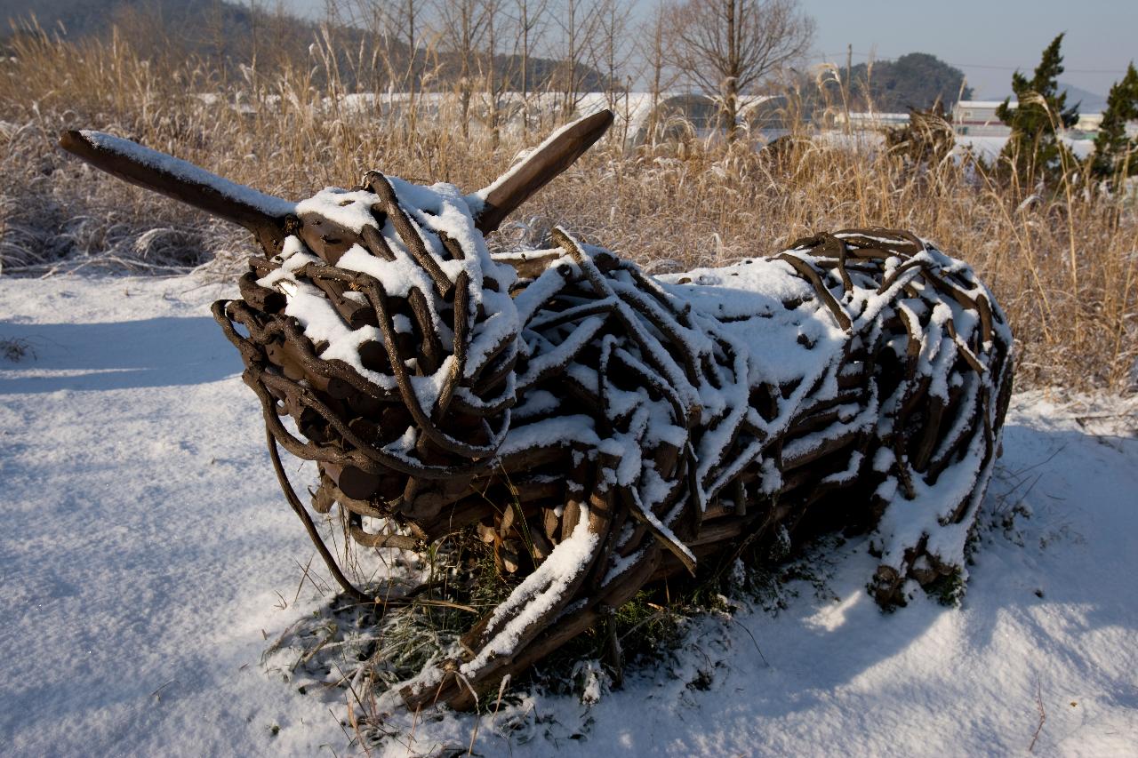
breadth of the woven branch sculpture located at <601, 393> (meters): 1.06
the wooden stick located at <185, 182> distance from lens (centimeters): 190
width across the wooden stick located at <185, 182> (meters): 0.07
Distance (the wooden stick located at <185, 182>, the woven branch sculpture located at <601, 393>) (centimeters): 88
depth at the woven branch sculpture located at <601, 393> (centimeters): 199
